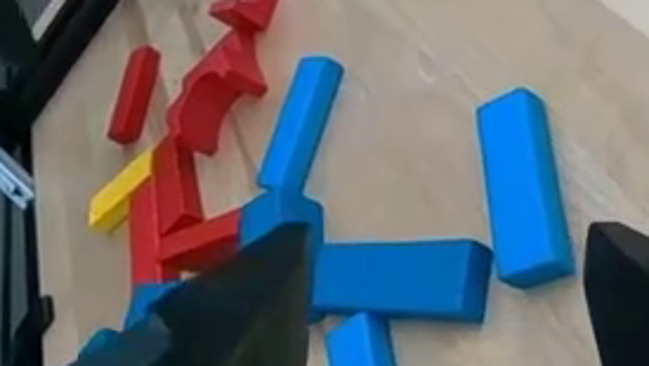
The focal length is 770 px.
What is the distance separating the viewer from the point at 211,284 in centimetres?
8.3

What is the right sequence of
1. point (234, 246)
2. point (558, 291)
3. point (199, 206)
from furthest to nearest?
point (199, 206) → point (234, 246) → point (558, 291)

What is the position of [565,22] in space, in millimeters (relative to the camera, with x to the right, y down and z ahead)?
(102, -68, 309)

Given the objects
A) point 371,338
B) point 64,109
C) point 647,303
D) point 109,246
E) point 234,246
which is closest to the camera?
point 647,303

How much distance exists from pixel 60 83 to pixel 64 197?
16.7 cm

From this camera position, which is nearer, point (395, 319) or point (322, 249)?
point (395, 319)

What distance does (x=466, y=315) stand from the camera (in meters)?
0.288

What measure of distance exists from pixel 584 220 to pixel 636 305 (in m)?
0.193

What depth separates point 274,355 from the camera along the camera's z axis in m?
0.083

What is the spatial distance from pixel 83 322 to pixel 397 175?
29.2 cm

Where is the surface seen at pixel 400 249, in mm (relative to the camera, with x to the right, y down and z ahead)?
(32, 27, 319)

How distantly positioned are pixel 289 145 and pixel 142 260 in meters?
0.138

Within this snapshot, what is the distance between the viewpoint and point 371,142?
378 millimetres

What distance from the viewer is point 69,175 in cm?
66.5

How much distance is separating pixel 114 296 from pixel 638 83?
0.373 metres

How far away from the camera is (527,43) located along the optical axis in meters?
0.321

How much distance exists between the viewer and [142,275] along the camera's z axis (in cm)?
47.6

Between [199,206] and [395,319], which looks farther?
[199,206]

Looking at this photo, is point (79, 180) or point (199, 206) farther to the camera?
point (79, 180)

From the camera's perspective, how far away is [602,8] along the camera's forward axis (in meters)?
0.297

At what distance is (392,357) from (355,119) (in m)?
0.130

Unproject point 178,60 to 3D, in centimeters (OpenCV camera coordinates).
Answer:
(-11.0, -9.4, 58.4)

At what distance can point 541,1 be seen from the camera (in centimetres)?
32.3
